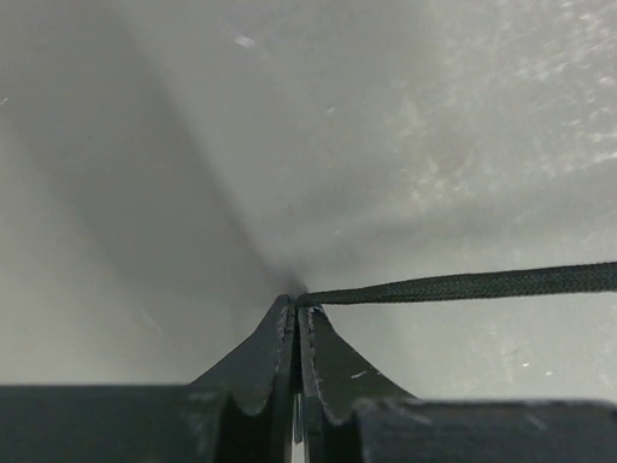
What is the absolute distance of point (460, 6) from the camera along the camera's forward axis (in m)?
0.116

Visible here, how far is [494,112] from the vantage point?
0.126 metres

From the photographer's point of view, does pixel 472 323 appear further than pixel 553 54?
Yes

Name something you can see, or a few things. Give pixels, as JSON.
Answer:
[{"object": "taut lace", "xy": [505, 280]}]

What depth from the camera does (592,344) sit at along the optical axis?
0.154 meters

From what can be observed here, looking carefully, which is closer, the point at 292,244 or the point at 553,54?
the point at 553,54

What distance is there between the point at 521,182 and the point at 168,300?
4.47 inches

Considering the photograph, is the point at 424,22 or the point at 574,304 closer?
the point at 424,22

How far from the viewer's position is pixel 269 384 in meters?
0.078

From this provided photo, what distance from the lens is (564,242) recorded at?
0.140 m

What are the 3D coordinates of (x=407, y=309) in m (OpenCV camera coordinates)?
(0.032, 0.025, 0.151)

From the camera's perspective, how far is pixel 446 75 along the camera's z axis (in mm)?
123

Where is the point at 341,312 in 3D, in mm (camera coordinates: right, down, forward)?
(11, 26, 153)

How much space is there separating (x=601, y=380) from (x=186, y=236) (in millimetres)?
146

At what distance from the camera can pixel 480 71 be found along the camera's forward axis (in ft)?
0.401

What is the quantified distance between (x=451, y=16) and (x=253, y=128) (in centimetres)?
5.7

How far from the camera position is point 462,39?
11.9 centimetres
